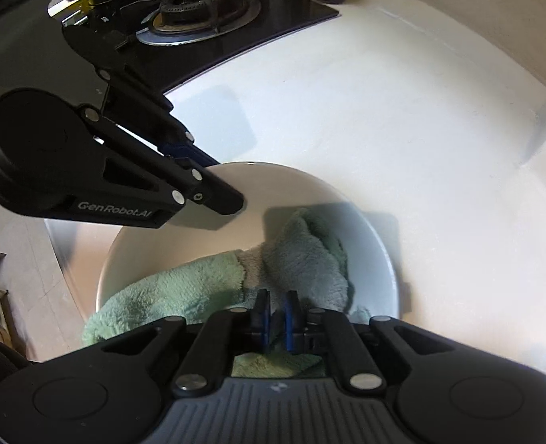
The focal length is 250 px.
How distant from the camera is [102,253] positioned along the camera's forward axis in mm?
177

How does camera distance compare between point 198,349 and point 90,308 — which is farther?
point 90,308

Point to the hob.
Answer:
[247,30]

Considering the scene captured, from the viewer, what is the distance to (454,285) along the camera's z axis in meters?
0.152

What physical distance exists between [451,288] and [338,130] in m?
0.166

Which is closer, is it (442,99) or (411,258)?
(411,258)

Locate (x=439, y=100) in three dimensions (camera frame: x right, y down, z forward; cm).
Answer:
(20.6, -15.5, 24.1)

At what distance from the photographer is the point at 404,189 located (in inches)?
7.46

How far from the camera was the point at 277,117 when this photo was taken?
8.84 inches

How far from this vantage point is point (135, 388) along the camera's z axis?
49 mm

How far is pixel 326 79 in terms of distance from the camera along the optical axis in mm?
250

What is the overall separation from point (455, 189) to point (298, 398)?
22.4 centimetres

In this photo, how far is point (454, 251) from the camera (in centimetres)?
16.4

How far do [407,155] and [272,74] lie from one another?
172 millimetres

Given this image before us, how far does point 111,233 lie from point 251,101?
0.182 meters

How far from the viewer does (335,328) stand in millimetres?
83

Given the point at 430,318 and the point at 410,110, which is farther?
the point at 410,110

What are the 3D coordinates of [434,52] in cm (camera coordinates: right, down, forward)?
(26.7, -29.1, 29.2)
